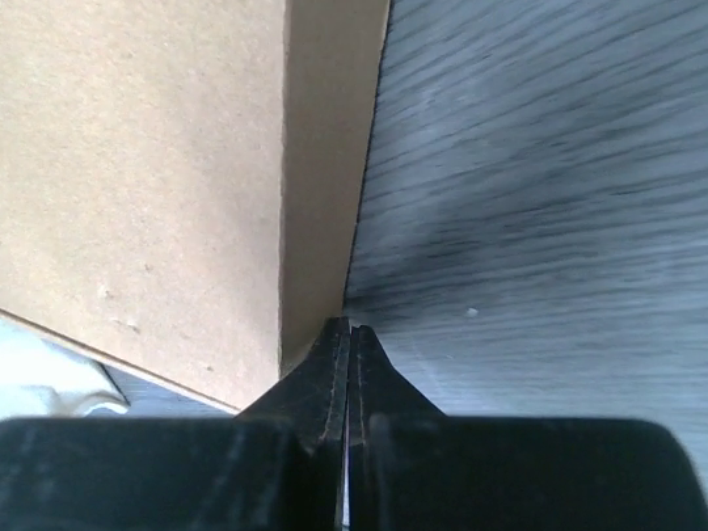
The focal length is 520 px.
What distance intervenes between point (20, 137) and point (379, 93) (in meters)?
0.091

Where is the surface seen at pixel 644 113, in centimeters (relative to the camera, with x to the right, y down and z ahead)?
(4.9, -2.6, 8.6)

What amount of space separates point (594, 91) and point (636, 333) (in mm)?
52

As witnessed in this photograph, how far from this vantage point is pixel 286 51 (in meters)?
0.084

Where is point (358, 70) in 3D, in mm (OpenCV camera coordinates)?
(1, -38, 100)

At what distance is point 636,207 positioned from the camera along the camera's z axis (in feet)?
0.310

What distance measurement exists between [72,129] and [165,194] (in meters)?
0.027

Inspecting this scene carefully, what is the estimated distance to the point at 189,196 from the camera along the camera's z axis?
112mm

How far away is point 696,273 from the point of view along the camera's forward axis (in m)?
0.095

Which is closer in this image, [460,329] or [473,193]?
[473,193]

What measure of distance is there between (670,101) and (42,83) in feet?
0.411

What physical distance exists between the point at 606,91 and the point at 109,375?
0.991 ft

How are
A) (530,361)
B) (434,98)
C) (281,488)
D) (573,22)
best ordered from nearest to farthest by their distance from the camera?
(281,488), (573,22), (434,98), (530,361)

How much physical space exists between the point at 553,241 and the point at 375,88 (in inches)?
1.96

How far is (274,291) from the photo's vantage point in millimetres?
115

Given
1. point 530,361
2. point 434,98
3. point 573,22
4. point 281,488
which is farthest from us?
point 530,361

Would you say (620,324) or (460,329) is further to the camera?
(460,329)

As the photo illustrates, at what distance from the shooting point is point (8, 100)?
0.122 metres

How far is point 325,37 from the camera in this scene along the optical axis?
3.45 inches

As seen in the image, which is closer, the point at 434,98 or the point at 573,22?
the point at 573,22

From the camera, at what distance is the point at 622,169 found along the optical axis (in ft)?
0.304

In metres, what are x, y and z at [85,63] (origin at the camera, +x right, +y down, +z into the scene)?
(-0.055, -0.041, 0.105)

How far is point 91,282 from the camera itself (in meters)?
0.148
